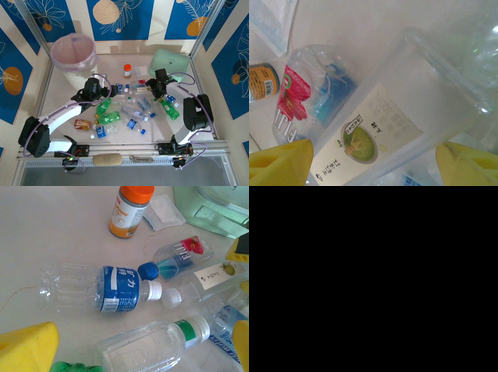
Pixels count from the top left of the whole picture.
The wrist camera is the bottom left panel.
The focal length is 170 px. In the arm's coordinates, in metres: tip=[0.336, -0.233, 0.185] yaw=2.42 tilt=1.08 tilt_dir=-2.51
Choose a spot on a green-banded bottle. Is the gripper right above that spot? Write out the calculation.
Green-banded bottle: pixel (133, 350)
Where the gripper would land: (104, 354)
Gap right in the picture ≈ 0.032 m
Gap up in the picture ≈ 0.006 m
Picture right, in the arm's axes = (cos(yaw), sin(yaw)) = (cos(2.42), sin(2.42)) = (-0.751, 0.661)
Picture up, in the arm's axes = (-sin(yaw), cos(yaw)) = (-0.661, -0.751)
Move = gap right × picture right + gap up × picture up = 0.032 × (-0.751, 0.661) + 0.006 × (-0.661, -0.751) = (-0.028, 0.017) m
Goal = tip + move = (0.336, -0.233) + (-0.028, 0.017) = (0.308, -0.216) m
Length of the move = √((-0.028)² + 0.017²) = 0.033 m
Lined up (within 0.02 m)? 0.033 ≥ 0.02, so no
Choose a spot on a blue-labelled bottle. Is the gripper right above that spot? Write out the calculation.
Blue-labelled bottle: pixel (102, 289)
Where the gripper would land: (104, 354)
Gap right in the picture ≈ -0.012 m
Gap up in the picture ≈ 0.071 m
Picture right, in the arm's axes = (cos(yaw), sin(yaw)) = (cos(2.42), sin(2.42)) = (-0.751, 0.661)
Picture up, in the arm's axes = (-sin(yaw), cos(yaw)) = (-0.661, -0.751)
Move = gap right × picture right + gap up × picture up = -0.012 × (-0.751, 0.661) + 0.071 × (-0.661, -0.751) = (-0.038, -0.061) m
Goal = tip + move = (0.336, -0.233) + (-0.038, -0.061) = (0.298, -0.294) m
Length of the move = √((-0.038)² + (-0.061)²) = 0.072 m
Lined up (within 0.02 m)? 0.072 ≥ 0.02, so no
